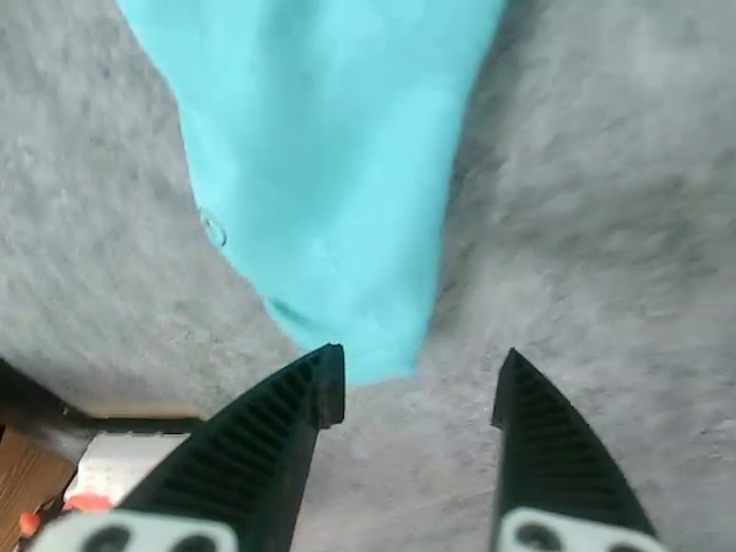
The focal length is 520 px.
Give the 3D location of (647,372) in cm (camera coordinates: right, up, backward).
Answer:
(9.9, -3.4, -18.3)

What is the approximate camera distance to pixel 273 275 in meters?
0.159

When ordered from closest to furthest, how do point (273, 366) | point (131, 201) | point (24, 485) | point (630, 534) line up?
point (630, 534) → point (131, 201) → point (273, 366) → point (24, 485)

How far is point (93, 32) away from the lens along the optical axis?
0.460 ft

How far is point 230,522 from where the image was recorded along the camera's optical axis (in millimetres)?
79

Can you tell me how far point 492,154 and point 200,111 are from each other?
0.078 metres

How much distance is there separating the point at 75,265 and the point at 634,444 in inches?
8.86

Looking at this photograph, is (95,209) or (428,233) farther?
(95,209)

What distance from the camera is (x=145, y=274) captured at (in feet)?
0.629

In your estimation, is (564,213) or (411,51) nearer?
(411,51)

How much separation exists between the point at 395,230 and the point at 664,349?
106 mm

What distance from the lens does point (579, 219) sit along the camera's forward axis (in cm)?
15.2

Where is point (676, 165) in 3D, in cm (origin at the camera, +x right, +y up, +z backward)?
(8.2, 2.9, -13.8)

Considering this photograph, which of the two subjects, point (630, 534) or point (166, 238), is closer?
point (630, 534)

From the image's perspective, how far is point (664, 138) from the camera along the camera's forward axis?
0.134m

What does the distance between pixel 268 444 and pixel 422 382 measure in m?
0.114

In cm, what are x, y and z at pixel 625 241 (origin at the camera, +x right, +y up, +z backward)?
(7.7, 1.0, -15.4)

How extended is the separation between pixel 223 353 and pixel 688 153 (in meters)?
0.172

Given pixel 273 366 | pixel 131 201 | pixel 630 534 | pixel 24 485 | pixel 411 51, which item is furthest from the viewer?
pixel 24 485

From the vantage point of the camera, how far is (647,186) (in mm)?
143

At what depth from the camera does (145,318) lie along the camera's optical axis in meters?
0.205

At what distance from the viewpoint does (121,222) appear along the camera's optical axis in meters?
0.179

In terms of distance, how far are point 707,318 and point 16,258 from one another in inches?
9.46
